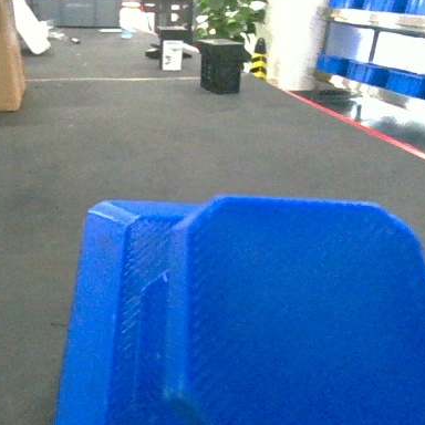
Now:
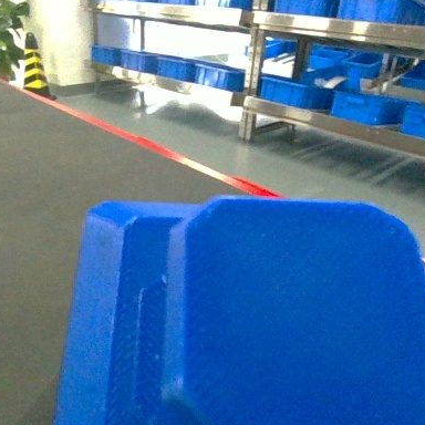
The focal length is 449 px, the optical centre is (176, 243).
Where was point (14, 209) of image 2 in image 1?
[300, 186]
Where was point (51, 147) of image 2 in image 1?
[319, 141]
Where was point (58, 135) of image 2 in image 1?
[322, 131]
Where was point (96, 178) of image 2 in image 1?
[367, 173]
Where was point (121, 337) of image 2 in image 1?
on the gripper
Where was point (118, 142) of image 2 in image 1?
[382, 144]
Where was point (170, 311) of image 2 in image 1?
on the gripper
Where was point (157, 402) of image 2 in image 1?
on the gripper
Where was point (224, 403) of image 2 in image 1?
on the gripper
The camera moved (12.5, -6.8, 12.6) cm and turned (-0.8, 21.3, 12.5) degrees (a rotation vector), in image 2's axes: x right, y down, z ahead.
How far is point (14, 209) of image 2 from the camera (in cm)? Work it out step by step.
Match in image 1: (300, 186)
Lens distortion: small
Corrected for the turn = (300, 186) rotated by (0.8, -21.3, -12.5) degrees = (116, 174)
Parallax in x = 116 - 14 = 102 px
Pixels from centre = 116 - 176 = -60 px
Depth = (focal length * move right - pixels from centre * move ahead) / parallax = (449 * 12.5 - (-60) * 12.6) / 102 = (5612.5 - (-756)) / 102 = 6368.5 / 102 = 62.4 cm
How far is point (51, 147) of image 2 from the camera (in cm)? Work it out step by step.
Match in image 1: (319, 141)
Lens distortion: small
Corrected for the turn = (319, 141) rotated by (0.8, -21.3, -12.5) degrees = (124, 129)
Parallax in x = 124 - 51 = 73 px
Pixels from centre = 124 - 176 = -52 px
Depth = (focal length * move right - pixels from centre * move ahead) / parallax = (449 * 12.5 - (-52) * 12.6) / 73 = (5612.5 - (-655.2)) / 73 = 6267.7 / 73 = 85.9 cm
